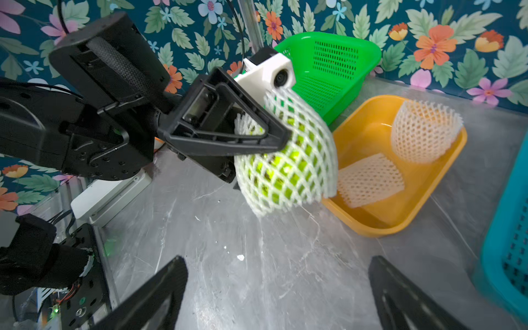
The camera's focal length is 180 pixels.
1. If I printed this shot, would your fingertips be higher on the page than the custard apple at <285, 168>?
No.
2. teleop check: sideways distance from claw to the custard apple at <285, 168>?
Right 0.8cm.
